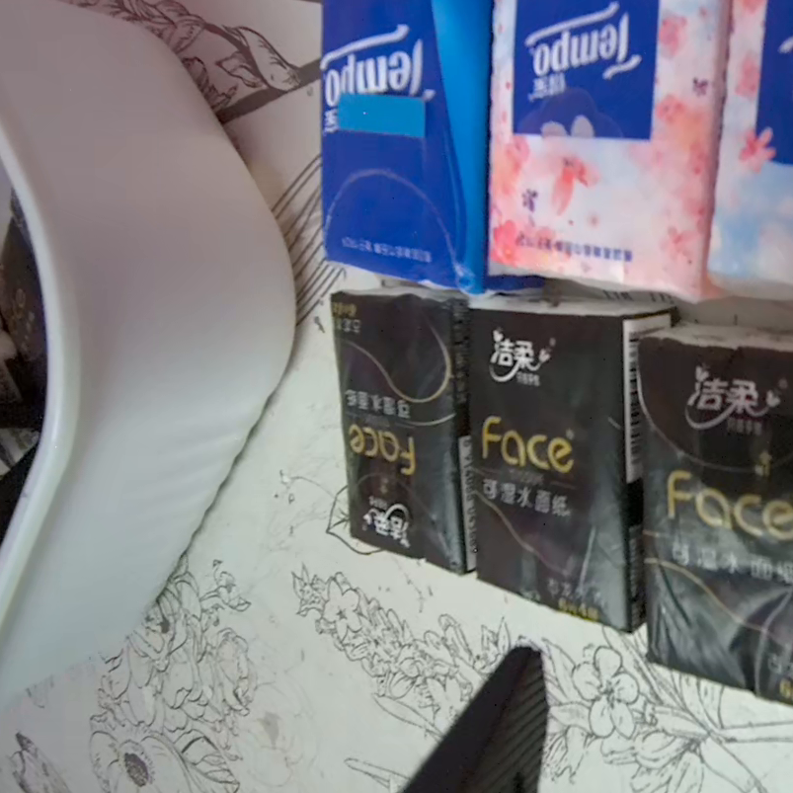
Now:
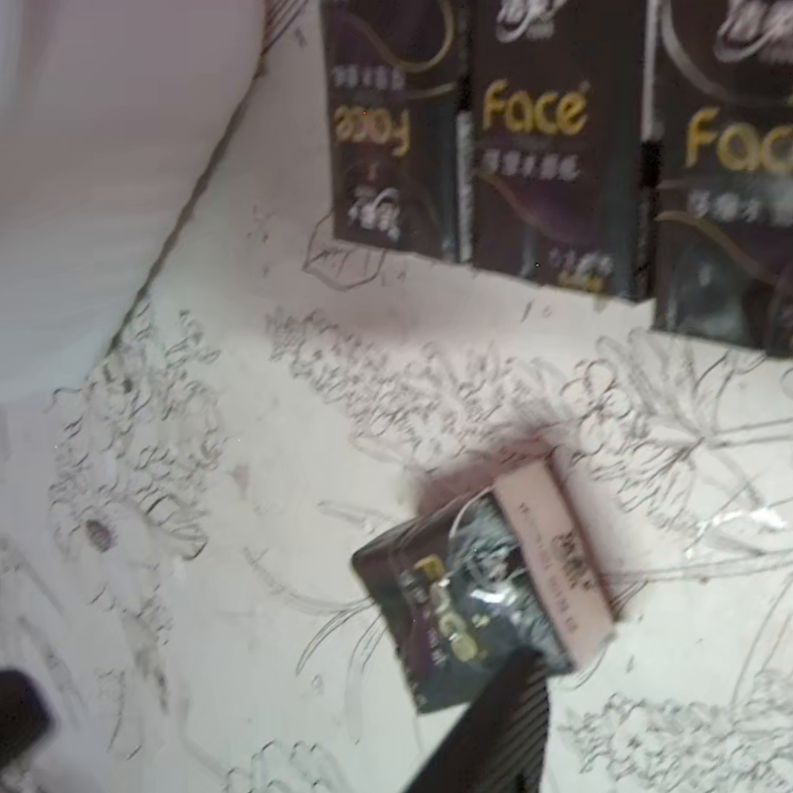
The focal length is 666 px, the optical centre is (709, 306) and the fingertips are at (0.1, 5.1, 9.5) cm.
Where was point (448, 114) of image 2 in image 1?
[450, 439]
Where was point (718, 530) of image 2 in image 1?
out of view
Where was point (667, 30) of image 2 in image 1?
[640, 391]
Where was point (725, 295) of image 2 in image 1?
[713, 639]
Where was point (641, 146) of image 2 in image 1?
[626, 487]
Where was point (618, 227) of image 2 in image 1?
[610, 562]
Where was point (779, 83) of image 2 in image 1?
[745, 454]
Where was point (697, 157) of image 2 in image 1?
[676, 512]
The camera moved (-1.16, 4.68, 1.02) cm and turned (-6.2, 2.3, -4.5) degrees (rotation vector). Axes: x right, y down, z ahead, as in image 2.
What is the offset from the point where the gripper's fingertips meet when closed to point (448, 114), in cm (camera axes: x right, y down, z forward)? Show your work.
In image 1: (450, 439)
Lens distortion: small, but non-square pixels can throw off triangulation
Depth by eye ≈ 14.6 cm
Right of the camera ≈ -5.7 cm
Down from the camera ≈ -3.9 cm
Offset = (right, down, depth) - fingertips = (-5.7, -3.9, 14.6) - (0.1, 5.1, 9.5) = (-5.8, -9.0, 5.1) cm
If I closed now, would that point be between the fingertips? no
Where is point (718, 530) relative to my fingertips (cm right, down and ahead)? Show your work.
In image 1: out of view, so can't triangulate
Depth by eye ≈ 15.8 cm
Right of the camera ≈ 0.2 cm
Down from the camera ≈ 5.0 cm
Offset = (right, down, depth) - fingertips = (0.2, 5.0, 15.8) - (0.1, 5.1, 9.5) = (0.1, -0.1, 6.3) cm
If I closed now, would that point be between the fingertips? no
